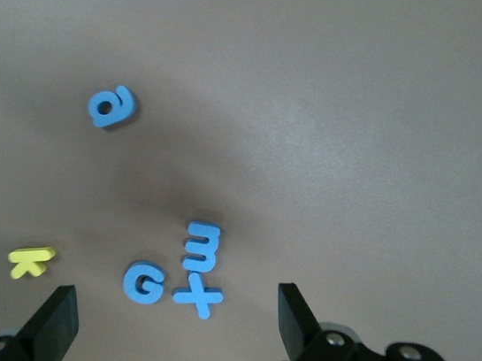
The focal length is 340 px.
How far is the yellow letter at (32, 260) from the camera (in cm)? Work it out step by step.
Actual size ≈ 2.2 cm
Edge pixels: (31, 248), (34, 276)
Apparent size = √((34 - 31)² + (276 - 248)²) = 28 px
Distance from the camera = focal length × actual size / apparent size = 340 × 2.2 / 28 = 26.7 cm
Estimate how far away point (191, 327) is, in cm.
26.7
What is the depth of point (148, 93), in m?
0.250
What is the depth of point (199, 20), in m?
0.242
